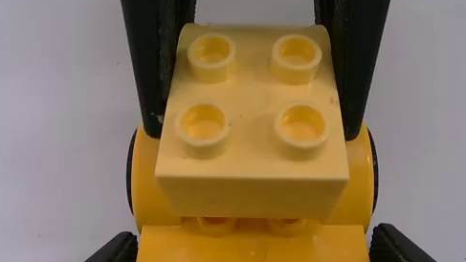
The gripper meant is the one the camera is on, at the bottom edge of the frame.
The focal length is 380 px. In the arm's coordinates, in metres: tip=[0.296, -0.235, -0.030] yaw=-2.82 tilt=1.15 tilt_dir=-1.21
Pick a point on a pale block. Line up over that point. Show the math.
Pale block: at (253, 106)
Spot straight below the gripper: (250, 249)
Gap right in the picture ~ 0.004 m
Gap up in the picture ~ 0.012 m
Picture right, in the arm's axes = (cos(yaw), sin(yaw)) = (cos(-2.82), sin(-2.82)) = (-0.949, -0.316)
Picture up, in the arm's axes = (-sin(yaw), cos(yaw)) = (0.316, -0.949)
Move = gap right * picture right + gap up * picture up = 0.004 * (-0.949, -0.316) + 0.012 * (0.316, -0.949) = (0.000, -0.013) m
Goal = tip + move = (0.296, -0.235) + (0.000, -0.013) = (0.296, -0.248) m
Distance to move = sqrt(0.000**2 + (-0.013)**2) = 0.013 m
Lined up to begin with (within 0.02 m)? 0.013 < 0.02, so yes
